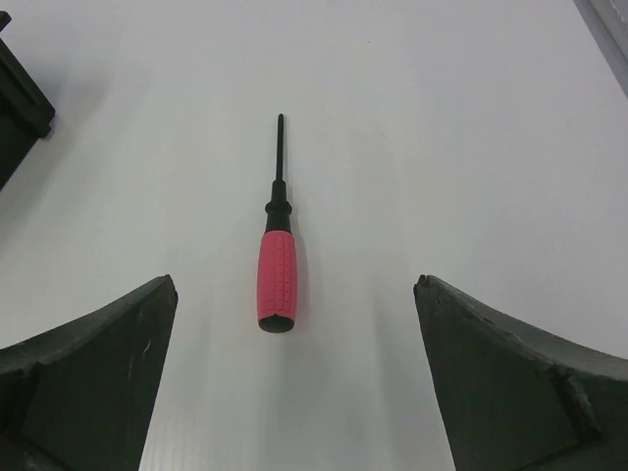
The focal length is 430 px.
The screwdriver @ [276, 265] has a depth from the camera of 23 centimeters.
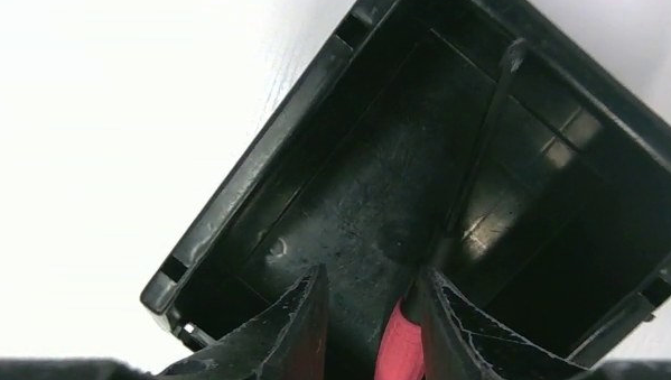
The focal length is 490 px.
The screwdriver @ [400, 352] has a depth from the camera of 19 centimeters.
